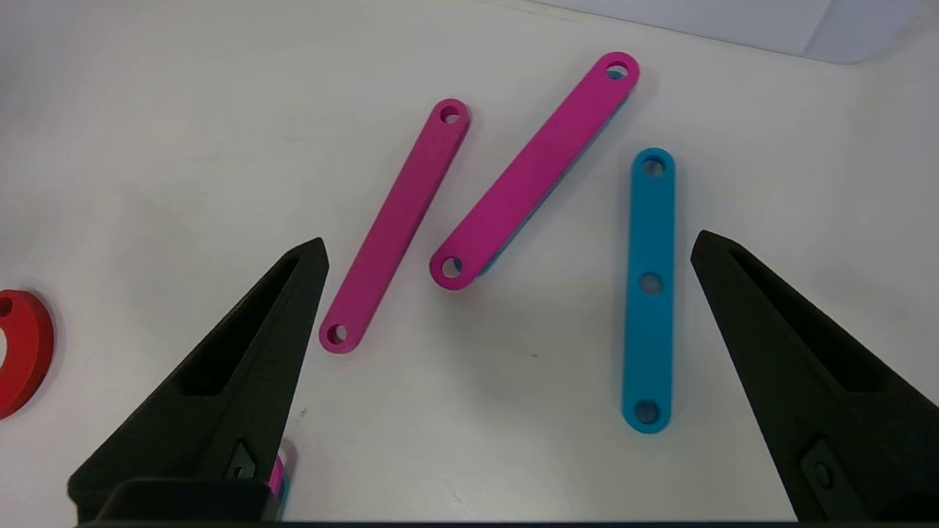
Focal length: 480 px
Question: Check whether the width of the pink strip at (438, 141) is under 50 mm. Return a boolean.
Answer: True

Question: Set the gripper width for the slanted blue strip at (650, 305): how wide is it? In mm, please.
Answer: Around 18 mm

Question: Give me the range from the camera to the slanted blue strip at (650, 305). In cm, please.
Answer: Around 19.0 cm

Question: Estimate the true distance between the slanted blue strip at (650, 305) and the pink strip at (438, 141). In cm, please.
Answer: Around 11.6 cm

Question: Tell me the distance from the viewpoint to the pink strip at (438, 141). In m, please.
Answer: Around 0.218 m

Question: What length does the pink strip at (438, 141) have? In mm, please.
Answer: Around 127 mm

